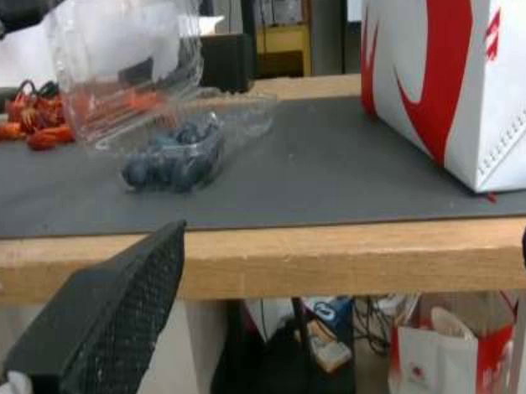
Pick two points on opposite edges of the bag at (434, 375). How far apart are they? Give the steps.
Real span ≈ 28.4 cm
Opposite edges: (390, 370), (505, 384)
Span in pixels = √((505 − 390)² + (384 − 370)²) = 116 px
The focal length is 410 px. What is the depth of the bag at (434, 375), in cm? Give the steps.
Distance from the camera = focal length × real span ÷ span in pixels = 410 × 28.4 ÷ 116 = 100.4 cm
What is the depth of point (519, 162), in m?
0.27
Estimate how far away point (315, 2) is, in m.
2.60
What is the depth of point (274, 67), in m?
2.40
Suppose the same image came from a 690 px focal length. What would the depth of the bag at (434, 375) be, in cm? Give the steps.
Distance from the camera = focal length × real span ÷ span in pixels = 690 × 28.4 ÷ 116 = 168.9 cm
